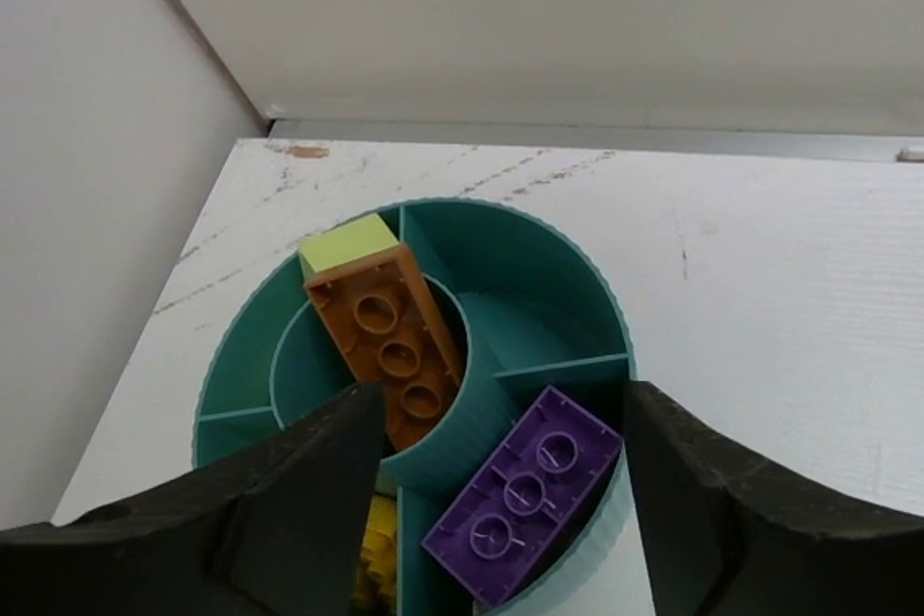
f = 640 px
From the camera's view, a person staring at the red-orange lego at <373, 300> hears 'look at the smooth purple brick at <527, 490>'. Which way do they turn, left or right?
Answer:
right
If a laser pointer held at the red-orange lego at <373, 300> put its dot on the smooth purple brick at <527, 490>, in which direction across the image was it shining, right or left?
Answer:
right
